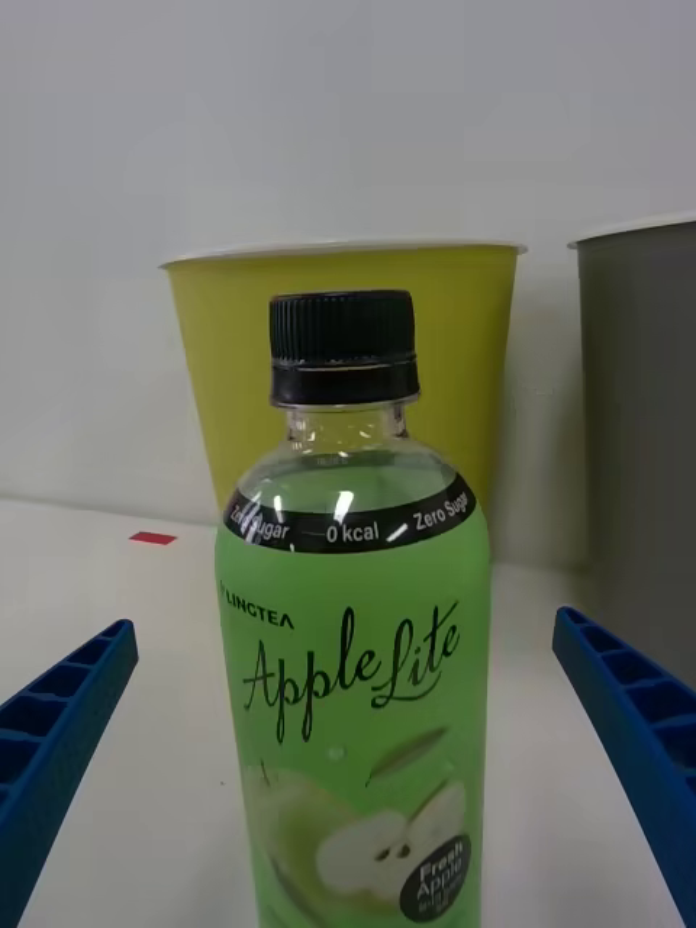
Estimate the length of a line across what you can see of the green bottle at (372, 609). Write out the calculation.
True size ≈ 5.6 cm
Edges: (221, 609), (487, 609)
Size in the image = 487 - 221 = 266 px
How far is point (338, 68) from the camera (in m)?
0.376
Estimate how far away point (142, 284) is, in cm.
48.8
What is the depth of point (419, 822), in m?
0.118
